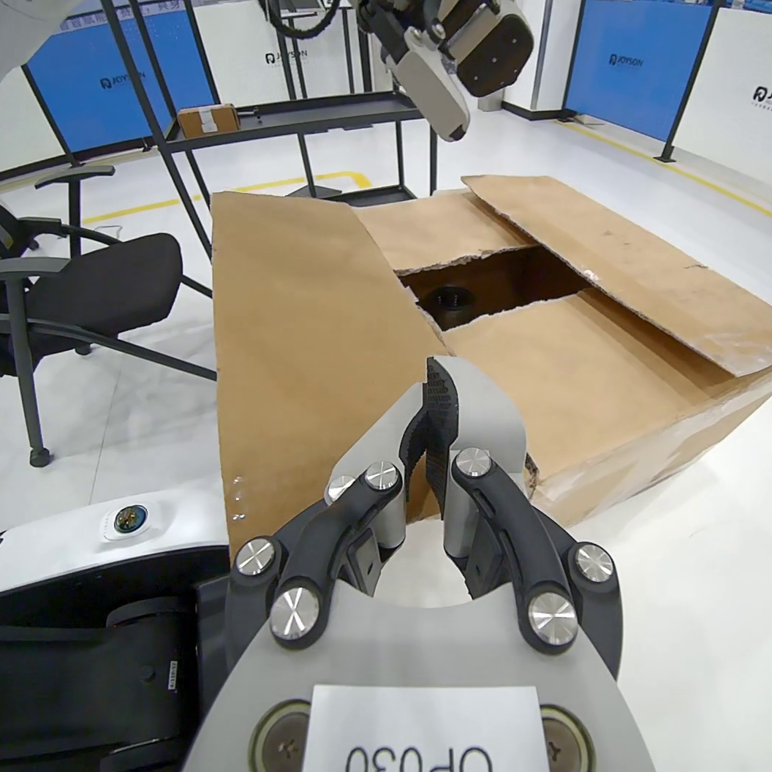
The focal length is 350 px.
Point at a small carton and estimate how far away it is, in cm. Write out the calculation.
Pixel: (205, 118)
Edge pixels: (178, 125), (237, 117)
Apparent size = √((237 - 178)² + (125 - 117)²) = 60 px
True size ≈ 15.3 cm
Depth = focal length × true size / apparent size = 350 × 15.3 / 60 = 89.2 cm
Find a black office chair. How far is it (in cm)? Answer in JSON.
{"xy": [85, 284], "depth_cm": 92.1}
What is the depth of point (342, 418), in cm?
16.3
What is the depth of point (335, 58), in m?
3.10
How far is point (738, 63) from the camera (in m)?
1.98
